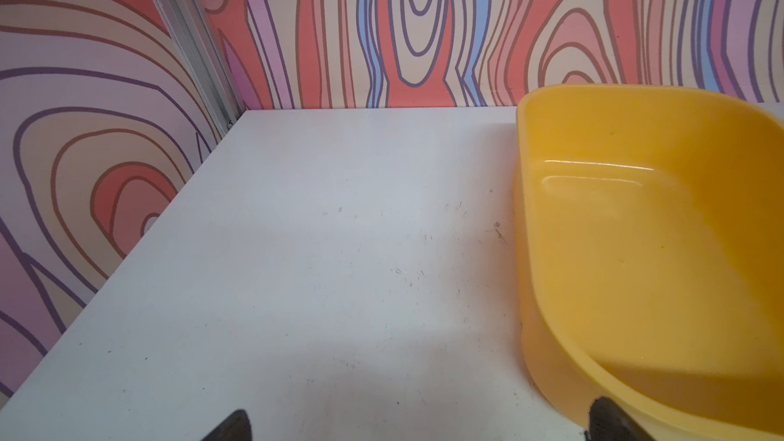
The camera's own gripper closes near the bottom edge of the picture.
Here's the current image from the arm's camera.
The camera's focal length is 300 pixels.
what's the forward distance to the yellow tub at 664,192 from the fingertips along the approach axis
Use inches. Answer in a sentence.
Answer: The remaining forward travel before the fingers are even with the yellow tub at 664,192 is 7.1in.
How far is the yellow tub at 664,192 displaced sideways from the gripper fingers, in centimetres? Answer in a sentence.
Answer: For the fingers to line up with the yellow tub at 664,192, the hand should shift 22.7cm right.
